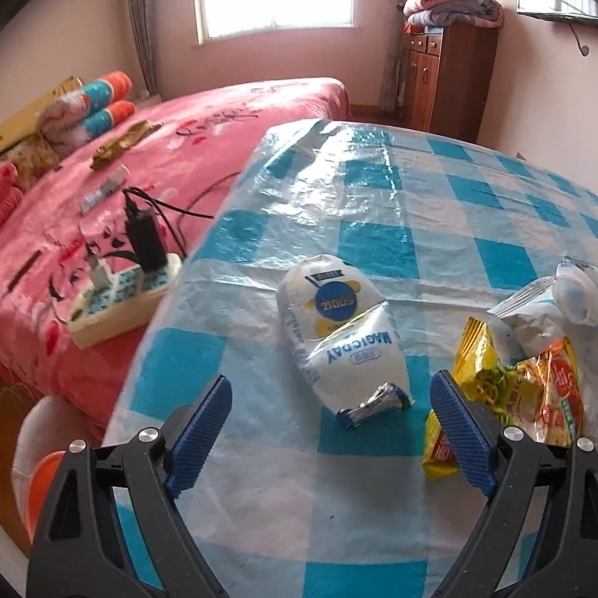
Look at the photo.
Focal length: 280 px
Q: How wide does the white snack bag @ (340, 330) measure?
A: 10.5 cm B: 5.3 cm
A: B: 5.3 cm
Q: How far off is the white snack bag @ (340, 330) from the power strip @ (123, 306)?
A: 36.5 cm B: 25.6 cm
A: B: 25.6 cm
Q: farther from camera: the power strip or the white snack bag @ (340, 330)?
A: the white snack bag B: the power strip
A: B: the power strip
